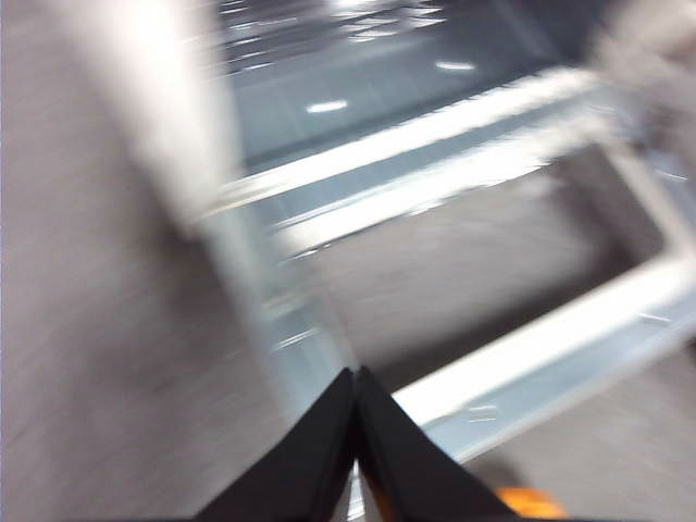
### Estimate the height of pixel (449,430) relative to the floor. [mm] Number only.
48

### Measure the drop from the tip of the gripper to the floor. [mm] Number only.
170

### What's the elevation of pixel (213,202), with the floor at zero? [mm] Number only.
52

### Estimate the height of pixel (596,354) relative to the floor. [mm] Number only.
48

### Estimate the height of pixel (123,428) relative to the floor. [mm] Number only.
0

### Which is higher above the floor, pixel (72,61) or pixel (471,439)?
pixel (471,439)

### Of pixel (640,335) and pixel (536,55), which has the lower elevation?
pixel (536,55)

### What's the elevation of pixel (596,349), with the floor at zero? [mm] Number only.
48

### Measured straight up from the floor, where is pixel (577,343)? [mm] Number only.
48

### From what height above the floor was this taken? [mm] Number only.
295

